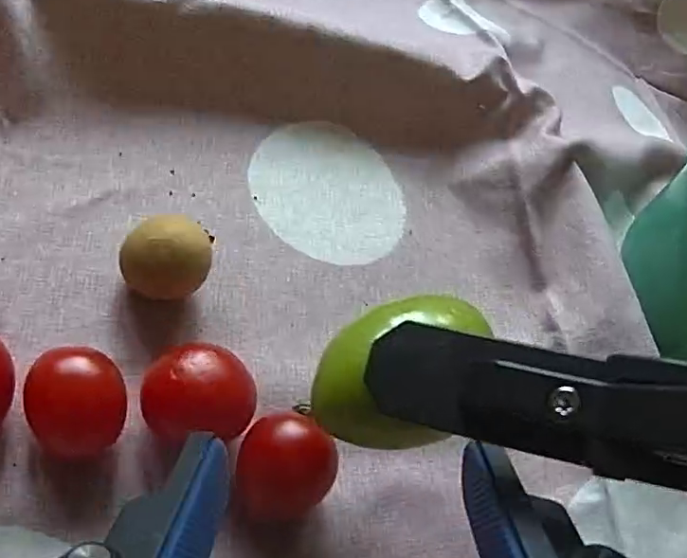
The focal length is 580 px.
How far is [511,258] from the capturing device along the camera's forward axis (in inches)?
9.56

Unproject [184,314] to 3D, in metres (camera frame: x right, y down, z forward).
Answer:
(-0.049, 0.010, 0.173)

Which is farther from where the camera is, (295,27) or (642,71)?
(642,71)

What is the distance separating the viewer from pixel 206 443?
11.0 centimetres

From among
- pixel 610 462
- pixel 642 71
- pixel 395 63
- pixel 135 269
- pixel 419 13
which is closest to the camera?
pixel 610 462

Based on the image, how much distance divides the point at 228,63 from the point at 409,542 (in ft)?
0.613

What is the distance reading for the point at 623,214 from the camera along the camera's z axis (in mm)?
306

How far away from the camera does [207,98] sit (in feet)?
0.715

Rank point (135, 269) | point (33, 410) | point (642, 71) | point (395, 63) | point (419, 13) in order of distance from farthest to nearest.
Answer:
1. point (642, 71)
2. point (419, 13)
3. point (395, 63)
4. point (135, 269)
5. point (33, 410)

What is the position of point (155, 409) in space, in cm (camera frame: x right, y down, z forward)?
(-4.7, 3.2, 13.8)

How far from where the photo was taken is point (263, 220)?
0.673ft

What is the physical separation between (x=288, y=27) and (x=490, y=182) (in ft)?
0.365

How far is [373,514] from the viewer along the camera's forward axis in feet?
0.534

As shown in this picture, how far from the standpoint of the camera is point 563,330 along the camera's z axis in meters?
0.221

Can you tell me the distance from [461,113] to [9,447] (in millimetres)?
232

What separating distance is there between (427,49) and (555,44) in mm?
214

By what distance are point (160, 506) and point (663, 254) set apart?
0.227m

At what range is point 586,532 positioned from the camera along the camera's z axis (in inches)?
7.04

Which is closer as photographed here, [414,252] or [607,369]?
[607,369]

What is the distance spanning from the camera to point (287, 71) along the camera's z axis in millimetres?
230

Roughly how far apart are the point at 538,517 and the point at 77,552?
74 millimetres

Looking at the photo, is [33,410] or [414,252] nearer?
[33,410]

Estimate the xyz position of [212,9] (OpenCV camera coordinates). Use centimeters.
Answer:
(-5.1, -10.6, 20.8)
